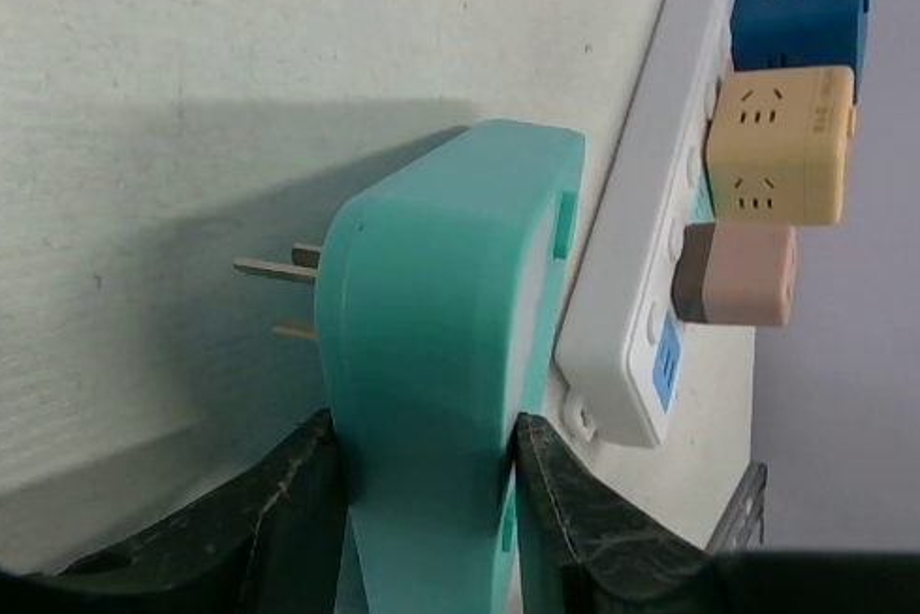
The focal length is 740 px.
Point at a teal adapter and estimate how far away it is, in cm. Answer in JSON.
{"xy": [435, 358], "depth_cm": 11.2}
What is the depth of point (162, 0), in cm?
13.0
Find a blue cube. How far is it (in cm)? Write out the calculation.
Pixel: (802, 6)
Edges: (733, 10), (866, 22)
Apparent size = sqrt((866 - 733)**2 + (22 - 10)**2) = 134 px
True size ~ 6.3 cm
Distance from the camera = focal length * true size / apparent size = 740 * 6.3 / 134 = 34.8 cm
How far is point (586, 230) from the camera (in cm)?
31.1
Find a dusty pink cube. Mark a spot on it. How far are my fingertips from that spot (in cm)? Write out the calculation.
Where the fingertips would meet: pixel (431, 429), depth ~ 14.9 cm
Dusty pink cube: pixel (736, 272), depth ~ 31.1 cm
Ahead = object depth - fingertip depth = 31.1 - 14.9 = 16.2 cm
Right of the fingertips ~ 12.3 cm
Down from the fingertips ~ -4.8 cm
Total distance = sqrt(ahead**2 + right**2 + down**2) = sqrt(16.2**2 + 12.3**2 + (-4.8)**2) = 20.9 cm
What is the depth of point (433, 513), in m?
0.14
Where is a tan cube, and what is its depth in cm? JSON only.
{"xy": [783, 144], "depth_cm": 33.2}
